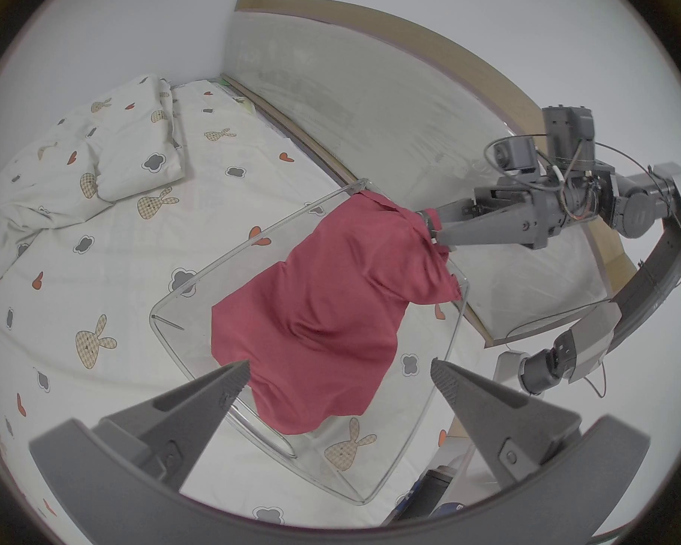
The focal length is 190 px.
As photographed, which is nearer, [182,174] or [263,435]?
[263,435]

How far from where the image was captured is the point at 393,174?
388 millimetres

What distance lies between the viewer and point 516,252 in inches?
11.84

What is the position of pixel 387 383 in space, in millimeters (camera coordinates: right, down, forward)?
(81, 192, 306)

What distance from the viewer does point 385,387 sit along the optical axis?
11.87 inches

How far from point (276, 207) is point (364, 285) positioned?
0.906 ft

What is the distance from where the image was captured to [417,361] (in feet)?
1.138

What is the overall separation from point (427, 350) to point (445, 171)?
14.02 inches

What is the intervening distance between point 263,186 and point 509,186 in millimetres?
421

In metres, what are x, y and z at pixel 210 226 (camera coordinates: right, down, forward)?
(-0.230, -0.080, 0.299)

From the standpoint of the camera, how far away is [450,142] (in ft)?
0.924

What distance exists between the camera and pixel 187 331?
0.223 m

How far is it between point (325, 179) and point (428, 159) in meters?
0.258

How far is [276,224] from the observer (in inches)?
14.01

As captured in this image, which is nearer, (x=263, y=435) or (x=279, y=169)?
(x=263, y=435)

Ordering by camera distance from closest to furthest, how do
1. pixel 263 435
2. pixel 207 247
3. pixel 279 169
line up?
pixel 263 435 → pixel 207 247 → pixel 279 169

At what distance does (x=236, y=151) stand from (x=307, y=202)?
0.235 metres

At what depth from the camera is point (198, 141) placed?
365 mm

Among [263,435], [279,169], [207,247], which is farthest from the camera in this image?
[279,169]

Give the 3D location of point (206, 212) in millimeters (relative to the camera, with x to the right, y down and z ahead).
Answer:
(-248, -109, 305)

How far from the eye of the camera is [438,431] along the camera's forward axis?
29.6 centimetres

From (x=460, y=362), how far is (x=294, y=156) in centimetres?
66.3

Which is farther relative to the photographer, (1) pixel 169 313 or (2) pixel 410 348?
(2) pixel 410 348
